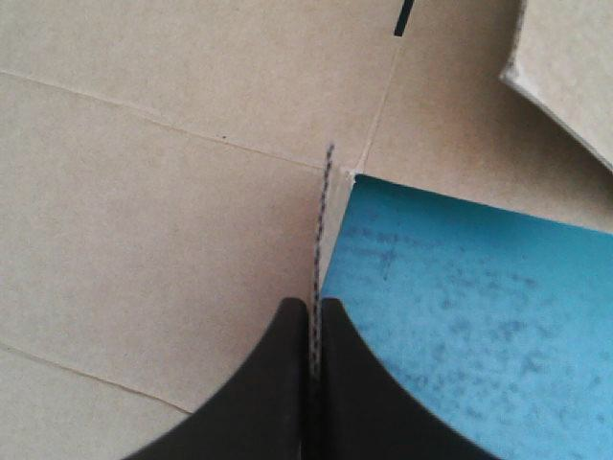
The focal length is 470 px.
What is the depth value of point (81, 257)? 7.7 inches.
What is the depth value of point (134, 174)? 8.0 inches.
What is the depth value of point (24, 316)? 7.5 inches.
What is the depth value of point (36, 171)? 7.9 inches.
